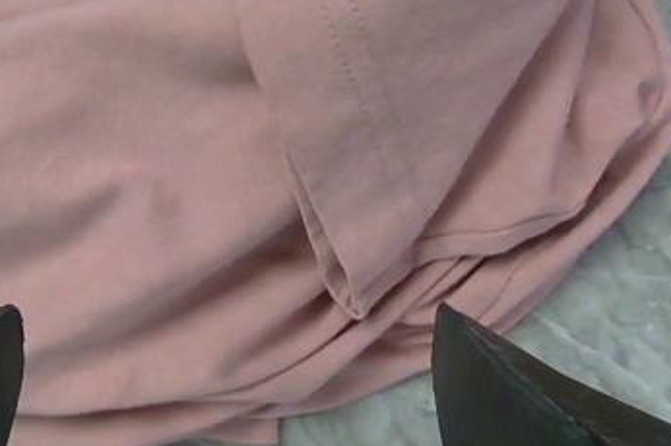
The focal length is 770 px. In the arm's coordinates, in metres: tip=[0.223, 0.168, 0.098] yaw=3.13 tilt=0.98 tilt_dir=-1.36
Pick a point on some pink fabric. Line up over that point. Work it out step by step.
Pink fabric: pixel (220, 70)
Spot straight below the gripper: (295, 316)
Offset right in the image ≈ -0.010 m
Offset up in the image ≈ 0.058 m
Image right, in the arm's axes = (cos(yaw), sin(yaw)) = (cos(3.13), sin(3.13)) = (-1.000, 0.012)
Image up, in the arm's axes = (-sin(yaw), cos(yaw)) = (-0.012, -1.000)
Move = offset right × image right + offset up × image up = -0.010 × (-1.000, 0.012) + 0.058 × (-0.012, -1.000) = (0.009, -0.058) m
New position = tip + move = (0.223, 0.168) + (0.009, -0.058) = (0.232, 0.110) m
Distance to move = √(0.009² + (-0.058)²) = 0.059 m
Lined up to begin with (within 0.02 m)? 0.059 ≥ 0.02, so no
